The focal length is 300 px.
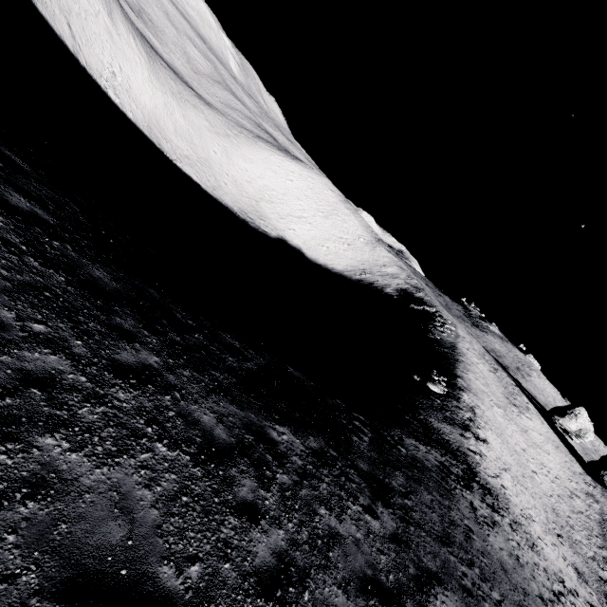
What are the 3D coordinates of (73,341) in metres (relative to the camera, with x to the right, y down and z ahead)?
(-3.74, 0.62, 4.93)

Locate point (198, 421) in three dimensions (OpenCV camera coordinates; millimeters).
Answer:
(-2058, 2319, 5961)

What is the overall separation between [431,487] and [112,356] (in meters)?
15.3

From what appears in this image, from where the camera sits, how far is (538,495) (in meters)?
35.9

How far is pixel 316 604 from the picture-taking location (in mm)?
5117

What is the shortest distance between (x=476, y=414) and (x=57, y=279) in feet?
136

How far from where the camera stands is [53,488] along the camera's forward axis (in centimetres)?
338

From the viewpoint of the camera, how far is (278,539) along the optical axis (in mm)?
5465

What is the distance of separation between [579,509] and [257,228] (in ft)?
236

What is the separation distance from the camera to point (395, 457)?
1392 centimetres

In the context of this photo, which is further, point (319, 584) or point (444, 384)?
point (444, 384)

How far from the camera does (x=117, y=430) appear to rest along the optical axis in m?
4.47

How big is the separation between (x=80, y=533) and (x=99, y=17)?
7019cm

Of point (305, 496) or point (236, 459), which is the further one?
point (305, 496)

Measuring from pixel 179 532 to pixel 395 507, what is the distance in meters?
8.69

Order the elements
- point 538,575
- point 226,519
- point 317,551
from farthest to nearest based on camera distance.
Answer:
point 538,575
point 317,551
point 226,519

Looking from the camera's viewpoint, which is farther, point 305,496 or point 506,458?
point 506,458

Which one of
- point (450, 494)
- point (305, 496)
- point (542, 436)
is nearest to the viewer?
point (305, 496)

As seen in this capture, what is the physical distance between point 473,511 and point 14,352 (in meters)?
20.9

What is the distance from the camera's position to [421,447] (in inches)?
716

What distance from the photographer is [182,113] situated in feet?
214

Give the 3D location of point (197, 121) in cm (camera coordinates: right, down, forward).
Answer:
(-2398, -4118, 6881)

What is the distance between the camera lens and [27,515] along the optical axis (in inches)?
120
